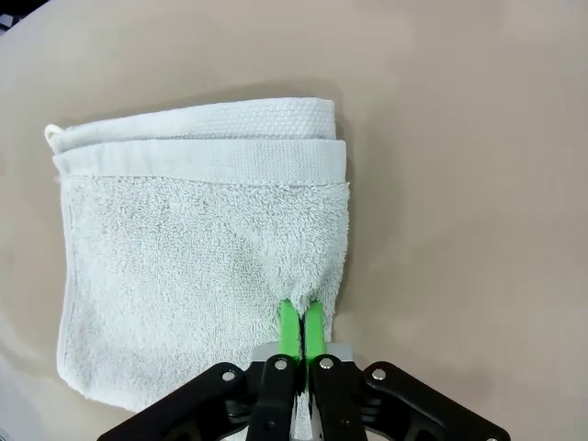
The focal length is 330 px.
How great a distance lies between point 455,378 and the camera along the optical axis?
0.154 m

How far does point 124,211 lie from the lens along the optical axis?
0.508 ft

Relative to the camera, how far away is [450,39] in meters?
0.125

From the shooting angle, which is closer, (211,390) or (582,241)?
(211,390)

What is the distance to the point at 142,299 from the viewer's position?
16.0cm

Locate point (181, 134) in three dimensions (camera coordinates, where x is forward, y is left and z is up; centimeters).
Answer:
(14.0, 5.1, 4.1)

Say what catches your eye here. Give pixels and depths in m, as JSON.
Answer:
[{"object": "table", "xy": [459, 138], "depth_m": 0.133}, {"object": "folded off-white towel", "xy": [175, 266], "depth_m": 0.152}]

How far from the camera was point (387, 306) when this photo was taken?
156 millimetres

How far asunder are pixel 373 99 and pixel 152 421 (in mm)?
148

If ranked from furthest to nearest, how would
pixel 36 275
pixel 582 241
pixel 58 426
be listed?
pixel 58 426
pixel 36 275
pixel 582 241

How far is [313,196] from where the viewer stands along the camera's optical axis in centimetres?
13.1

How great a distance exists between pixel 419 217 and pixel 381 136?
0.040 m

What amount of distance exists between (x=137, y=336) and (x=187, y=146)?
107mm

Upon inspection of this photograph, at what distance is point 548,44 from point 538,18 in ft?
0.047

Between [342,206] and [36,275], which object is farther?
[36,275]

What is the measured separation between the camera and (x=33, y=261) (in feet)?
0.726

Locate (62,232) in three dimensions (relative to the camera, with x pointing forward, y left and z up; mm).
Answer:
(203, 171, -5)

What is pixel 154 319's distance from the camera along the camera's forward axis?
0.525 ft
